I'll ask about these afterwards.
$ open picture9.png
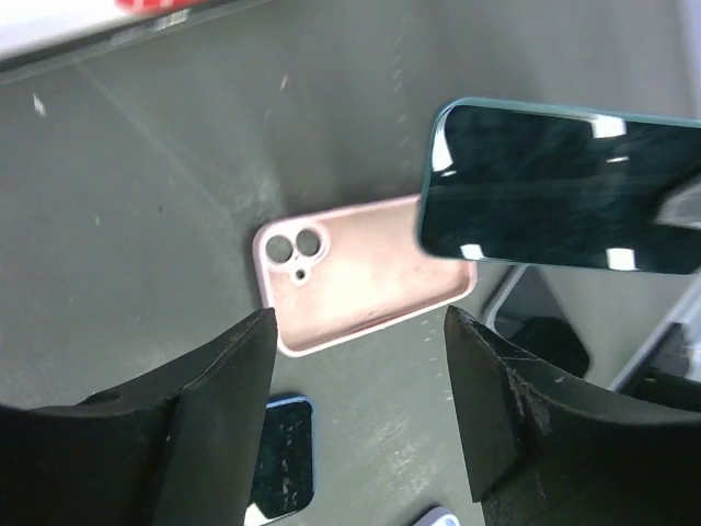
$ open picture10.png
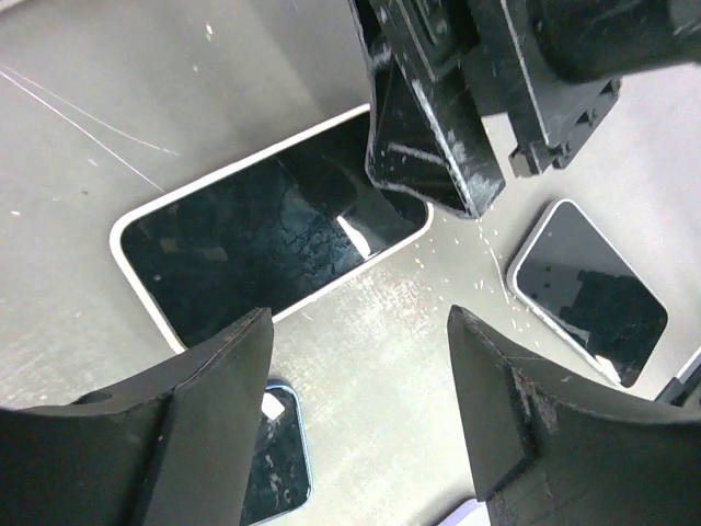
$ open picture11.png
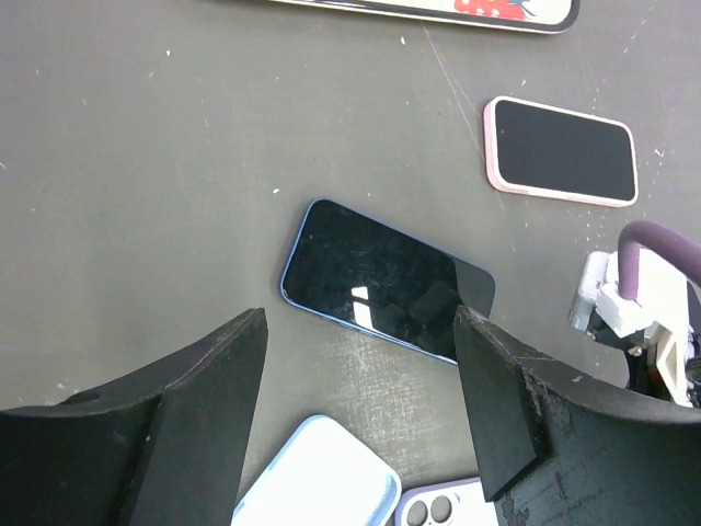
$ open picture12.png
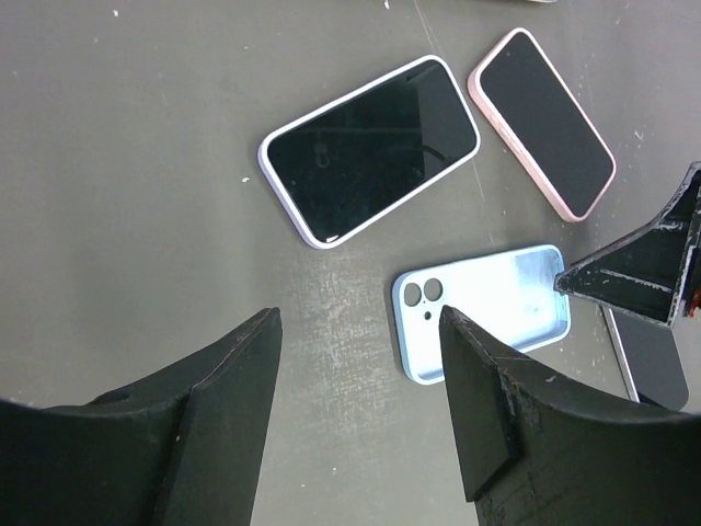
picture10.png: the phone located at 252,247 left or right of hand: left
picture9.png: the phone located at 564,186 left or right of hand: right
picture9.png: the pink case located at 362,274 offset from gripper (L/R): 0.2 centimeters right
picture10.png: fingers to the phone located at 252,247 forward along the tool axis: 5.6 centimeters
